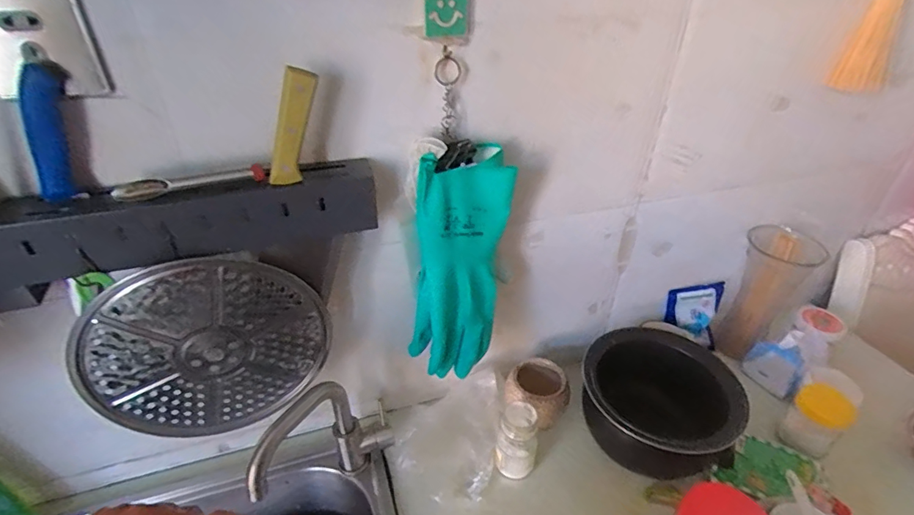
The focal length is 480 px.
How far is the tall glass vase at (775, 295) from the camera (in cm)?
87.9
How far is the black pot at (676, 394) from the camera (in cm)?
75.2
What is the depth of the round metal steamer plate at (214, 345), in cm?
56.6
